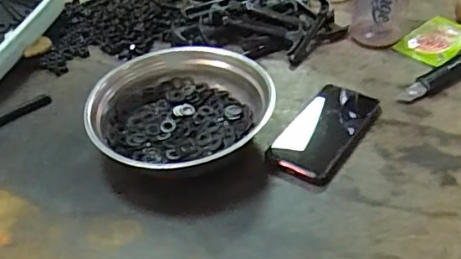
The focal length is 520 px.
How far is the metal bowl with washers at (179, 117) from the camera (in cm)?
64.0
